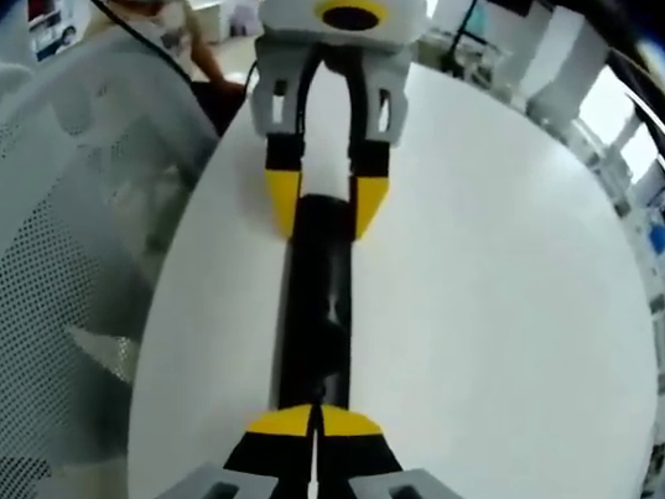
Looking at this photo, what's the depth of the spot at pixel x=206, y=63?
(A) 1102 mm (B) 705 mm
(B) 705 mm
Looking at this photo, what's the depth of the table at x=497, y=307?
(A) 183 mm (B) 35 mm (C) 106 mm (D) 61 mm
(A) 183 mm
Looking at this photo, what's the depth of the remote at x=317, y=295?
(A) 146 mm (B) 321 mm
(A) 146 mm
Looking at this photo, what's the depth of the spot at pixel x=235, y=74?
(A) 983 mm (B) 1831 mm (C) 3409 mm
(B) 1831 mm
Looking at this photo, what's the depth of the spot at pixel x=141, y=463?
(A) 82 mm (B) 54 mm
(A) 82 mm
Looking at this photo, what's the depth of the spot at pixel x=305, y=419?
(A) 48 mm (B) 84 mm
(B) 84 mm
